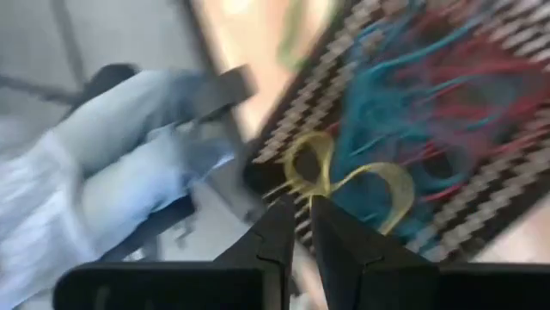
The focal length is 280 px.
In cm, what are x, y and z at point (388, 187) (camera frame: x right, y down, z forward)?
(6.7, 1.8, 16.6)

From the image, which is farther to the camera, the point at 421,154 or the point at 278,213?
the point at 421,154

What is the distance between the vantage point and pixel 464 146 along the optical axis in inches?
5.78

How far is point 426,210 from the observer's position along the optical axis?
0.16 metres

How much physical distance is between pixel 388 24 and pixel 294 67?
73 mm

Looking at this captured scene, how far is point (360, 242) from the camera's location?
0.07 metres

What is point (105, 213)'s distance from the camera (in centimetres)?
64.3

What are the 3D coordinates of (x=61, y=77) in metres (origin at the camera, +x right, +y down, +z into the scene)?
(-1.407, -0.518, 1.814)

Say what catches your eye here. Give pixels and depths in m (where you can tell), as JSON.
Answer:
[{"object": "black gridded bin", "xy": [481, 129], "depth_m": 0.144}, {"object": "yellow rubber band", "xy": [326, 176]}]

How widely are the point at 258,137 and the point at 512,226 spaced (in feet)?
0.39

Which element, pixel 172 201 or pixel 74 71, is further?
pixel 74 71

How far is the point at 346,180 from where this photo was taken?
178 millimetres

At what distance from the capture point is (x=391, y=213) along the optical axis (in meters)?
0.17

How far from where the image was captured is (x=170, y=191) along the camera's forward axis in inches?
25.22

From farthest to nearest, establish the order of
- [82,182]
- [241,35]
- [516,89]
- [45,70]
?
[45,70] → [82,182] → [241,35] → [516,89]

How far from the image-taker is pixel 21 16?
197.1cm

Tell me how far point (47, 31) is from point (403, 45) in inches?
96.41
